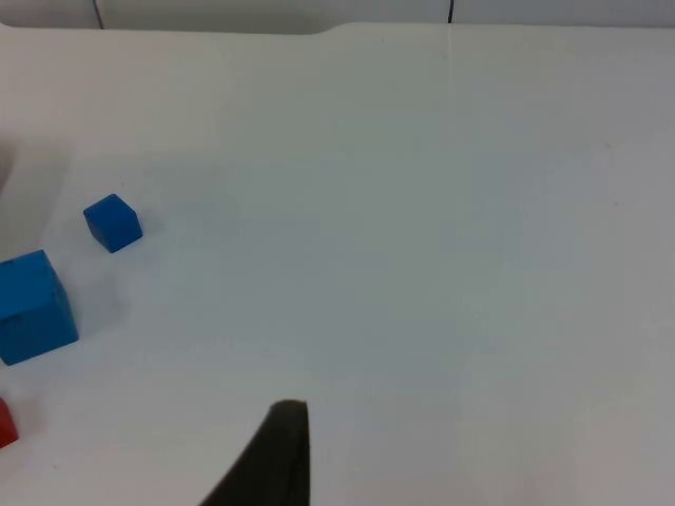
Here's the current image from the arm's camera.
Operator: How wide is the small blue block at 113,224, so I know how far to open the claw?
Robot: Something like 0.039m.
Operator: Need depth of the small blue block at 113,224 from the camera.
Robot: Around 0.497m.
